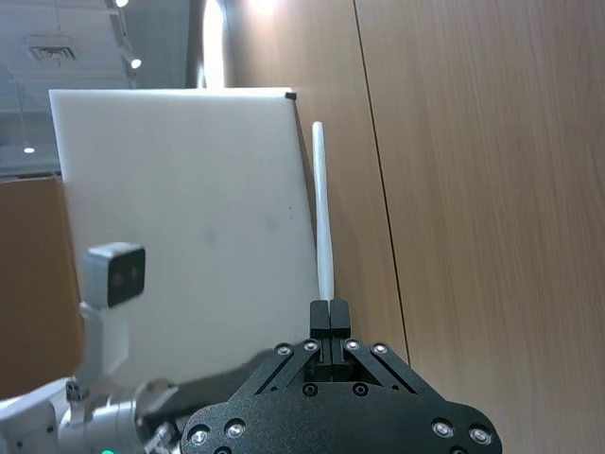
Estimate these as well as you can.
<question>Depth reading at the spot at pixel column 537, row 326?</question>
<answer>382 millimeters.</answer>
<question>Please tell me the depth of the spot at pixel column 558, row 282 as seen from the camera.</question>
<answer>353 millimeters.</answer>
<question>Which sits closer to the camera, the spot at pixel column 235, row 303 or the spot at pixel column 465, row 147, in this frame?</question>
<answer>The spot at pixel column 465, row 147.</answer>
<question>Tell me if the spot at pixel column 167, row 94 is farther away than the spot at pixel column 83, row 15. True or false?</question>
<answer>False.</answer>
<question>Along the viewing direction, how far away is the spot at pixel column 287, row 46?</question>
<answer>936 millimeters.</answer>
